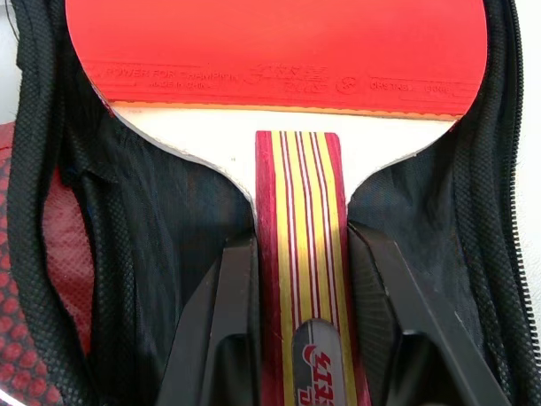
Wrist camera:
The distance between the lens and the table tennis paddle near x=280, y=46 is 11 cm.
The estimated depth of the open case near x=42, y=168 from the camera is 9 cm.
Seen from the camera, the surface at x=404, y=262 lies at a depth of 7 cm.
